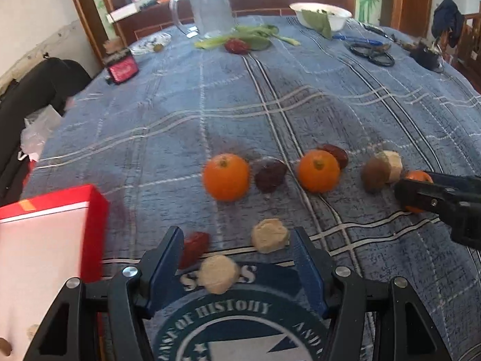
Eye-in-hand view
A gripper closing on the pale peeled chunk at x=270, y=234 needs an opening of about 2 cm.
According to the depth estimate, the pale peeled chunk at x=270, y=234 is 13 cm from the camera.
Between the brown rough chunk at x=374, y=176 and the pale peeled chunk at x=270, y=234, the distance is 9 cm.
